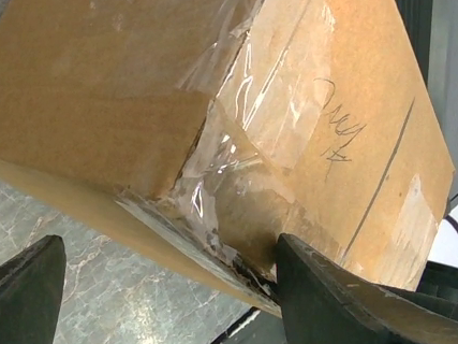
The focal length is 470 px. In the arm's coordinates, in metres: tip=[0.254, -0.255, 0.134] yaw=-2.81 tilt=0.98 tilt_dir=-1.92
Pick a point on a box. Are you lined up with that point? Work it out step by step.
Box: at (193, 97)
Where the gripper would land, going straight down: (167, 245)
Error right in the image: about -0.015 m, ignoring height (the point only appears right of the landing spot because of the viewpoint)
Error up in the image: about 0.046 m
Image right, in the arm's axes = (cos(yaw), sin(yaw)) = (cos(-2.81), sin(-2.81)) = (-0.946, -0.326)
Image up, in the arm's axes = (-sin(yaw), cos(yaw)) = (0.326, -0.946)
Move = error right * image right + error up * image up = -0.015 * (-0.946, -0.326) + 0.046 * (0.326, -0.946) = (0.029, -0.039) m
Goal = tip + move = (0.254, -0.255) + (0.029, -0.039) = (0.283, -0.294) m
Length of the move = sqrt(0.029^2 + (-0.039)^2) = 0.049 m
Lined up (within 0.02 m)? 0.049 >= 0.02, so no
